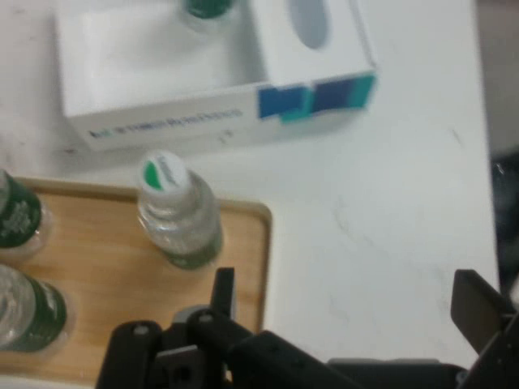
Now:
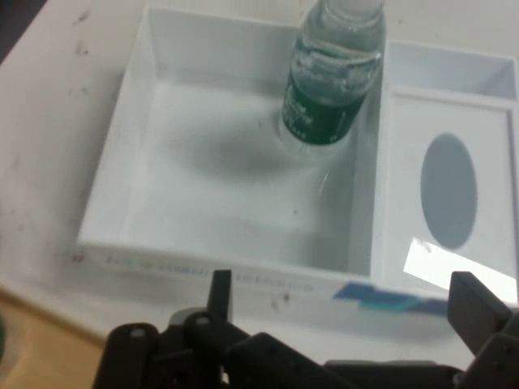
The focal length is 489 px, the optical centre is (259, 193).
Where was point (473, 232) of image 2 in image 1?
[331, 34]
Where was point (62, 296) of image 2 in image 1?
[68, 178]
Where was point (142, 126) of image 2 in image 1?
[83, 46]
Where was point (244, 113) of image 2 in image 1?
[156, 17]
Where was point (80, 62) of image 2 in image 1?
[20, 18]
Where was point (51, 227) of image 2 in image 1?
[43, 137]
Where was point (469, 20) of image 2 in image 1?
out of view
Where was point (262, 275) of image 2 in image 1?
[200, 108]
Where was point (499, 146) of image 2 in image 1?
out of view
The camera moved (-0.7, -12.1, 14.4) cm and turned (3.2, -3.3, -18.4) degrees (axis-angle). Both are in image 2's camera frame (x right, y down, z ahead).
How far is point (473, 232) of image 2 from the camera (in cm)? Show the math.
In image 1: (331, 34)
Lens distortion: small
Corrected for the turn = (331, 34) rotated by (-3.2, 3.3, 18.4) degrees = (401, 96)
Shift in y = 96 - 232 = -136 px
Pixels from centre = 96 - 193 = -97 px
Depth = (focal length × move down - pixels from centre × move ahead) / shift = (489 × (-12.1) - (-97) × 14.4) / (-136) = (-5916.9 - (-1396.8)) / (-136) = -4520.1 / (-136) = 33.2 cm
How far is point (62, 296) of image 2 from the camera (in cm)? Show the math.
In image 1: (68, 178)
Lens distortion: small
Corrected for the turn = (68, 178) rotated by (-3.2, 3.3, 18.4) degrees = (110, 151)
Shift in y = 151 - 296 = -145 px
Pixels from centre = 151 - 193 = -42 px
Depth = (focal length × move down - pixels from centre × move ahead) / shift = (489 × (-12.1) - (-42) × 14.4) / (-145) = (-5916.9 - (-604.8)) / (-145) = -5312.1 / (-145) = 36.6 cm
